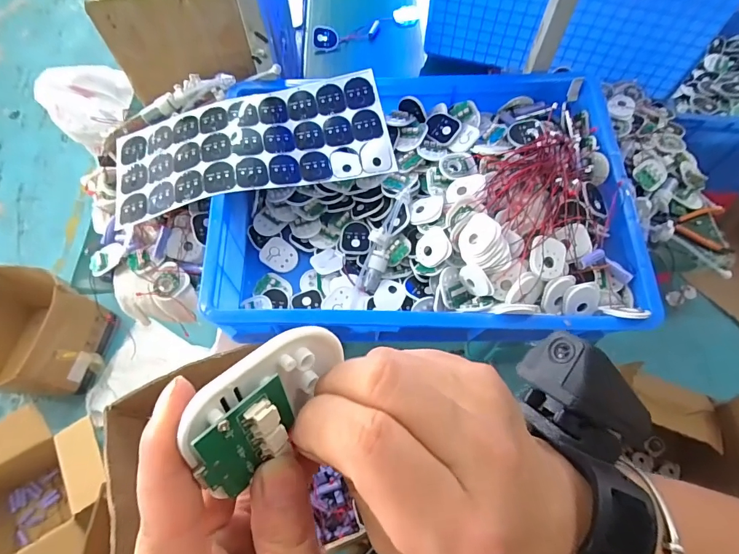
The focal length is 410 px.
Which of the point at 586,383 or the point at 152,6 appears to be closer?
the point at 586,383

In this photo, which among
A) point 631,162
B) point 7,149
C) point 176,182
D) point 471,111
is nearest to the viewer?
point 176,182

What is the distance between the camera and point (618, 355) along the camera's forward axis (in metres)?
1.507

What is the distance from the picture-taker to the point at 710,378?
4.580 ft

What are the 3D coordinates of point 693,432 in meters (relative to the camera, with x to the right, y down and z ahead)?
(0.828, 0.398, 1.045)

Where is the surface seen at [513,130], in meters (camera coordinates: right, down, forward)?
(0.227, -0.232, 0.644)

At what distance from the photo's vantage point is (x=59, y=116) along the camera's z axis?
1.071m

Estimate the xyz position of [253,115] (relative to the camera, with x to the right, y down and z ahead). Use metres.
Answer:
(-0.182, -0.254, 0.642)

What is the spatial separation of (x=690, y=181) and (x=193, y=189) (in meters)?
0.852

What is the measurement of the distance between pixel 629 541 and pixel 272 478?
0.134m

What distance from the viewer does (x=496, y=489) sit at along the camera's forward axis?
11.0 centimetres

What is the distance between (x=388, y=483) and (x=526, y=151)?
588 millimetres

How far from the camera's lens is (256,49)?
2.034ft

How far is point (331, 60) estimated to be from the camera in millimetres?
943

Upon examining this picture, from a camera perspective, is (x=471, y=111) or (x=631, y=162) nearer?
(x=471, y=111)

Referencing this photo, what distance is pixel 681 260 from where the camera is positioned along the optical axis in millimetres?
689

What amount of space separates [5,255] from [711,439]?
247.8cm

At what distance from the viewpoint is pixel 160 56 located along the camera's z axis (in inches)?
27.00

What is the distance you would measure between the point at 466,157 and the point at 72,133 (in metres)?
1.076

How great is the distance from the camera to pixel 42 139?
1869 millimetres

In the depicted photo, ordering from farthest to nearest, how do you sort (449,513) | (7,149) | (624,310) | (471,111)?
(7,149) > (471,111) > (624,310) > (449,513)

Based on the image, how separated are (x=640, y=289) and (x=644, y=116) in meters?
0.394
